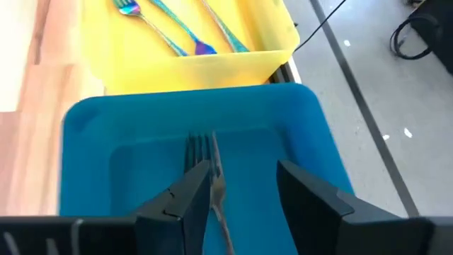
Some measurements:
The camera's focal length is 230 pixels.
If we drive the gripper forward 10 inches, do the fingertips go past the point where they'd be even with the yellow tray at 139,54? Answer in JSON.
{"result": true}

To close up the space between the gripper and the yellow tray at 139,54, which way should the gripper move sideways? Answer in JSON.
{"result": "left"}

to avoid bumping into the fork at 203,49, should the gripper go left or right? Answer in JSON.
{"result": "right"}

